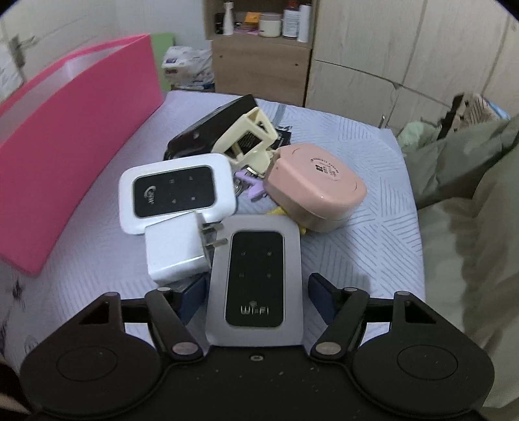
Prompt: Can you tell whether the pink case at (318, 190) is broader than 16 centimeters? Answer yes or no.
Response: No

